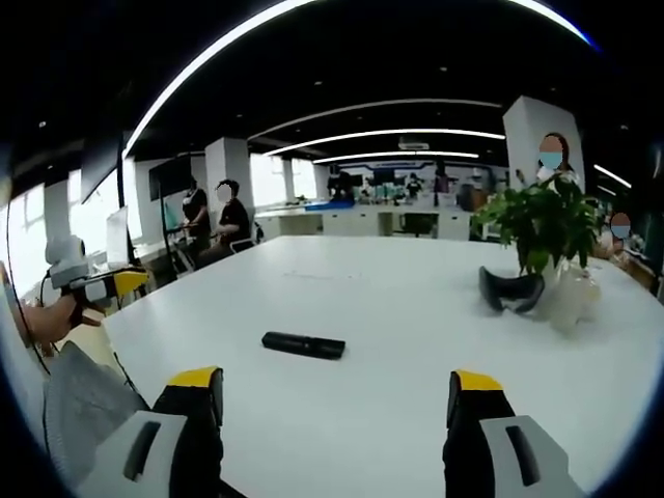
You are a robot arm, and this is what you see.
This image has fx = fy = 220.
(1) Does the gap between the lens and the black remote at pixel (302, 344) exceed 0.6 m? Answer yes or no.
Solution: no
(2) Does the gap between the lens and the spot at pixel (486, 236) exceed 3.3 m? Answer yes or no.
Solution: no
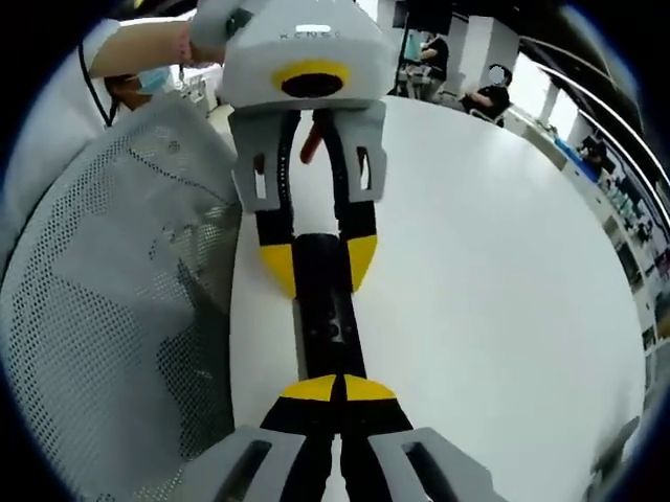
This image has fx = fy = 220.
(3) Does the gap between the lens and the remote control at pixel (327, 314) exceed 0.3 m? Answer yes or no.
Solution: no
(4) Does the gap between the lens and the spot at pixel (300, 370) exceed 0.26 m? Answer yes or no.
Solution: no
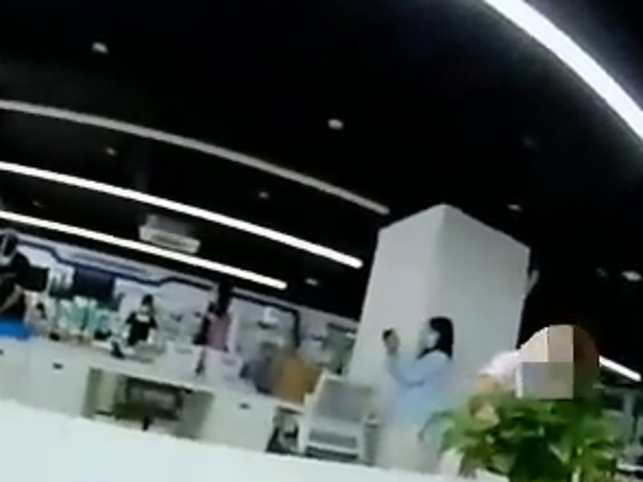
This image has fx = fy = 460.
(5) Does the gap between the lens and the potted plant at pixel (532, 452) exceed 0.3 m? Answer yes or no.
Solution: yes
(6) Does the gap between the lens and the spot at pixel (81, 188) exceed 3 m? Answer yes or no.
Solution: yes
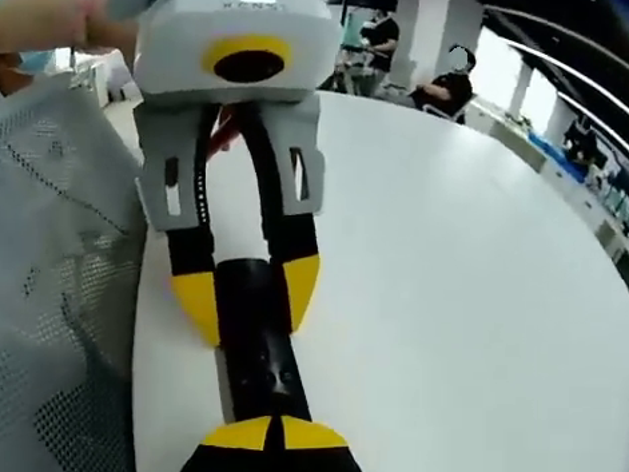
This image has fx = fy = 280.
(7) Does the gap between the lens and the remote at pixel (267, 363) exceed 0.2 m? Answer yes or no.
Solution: no
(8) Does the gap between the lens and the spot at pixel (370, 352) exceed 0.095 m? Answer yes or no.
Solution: yes
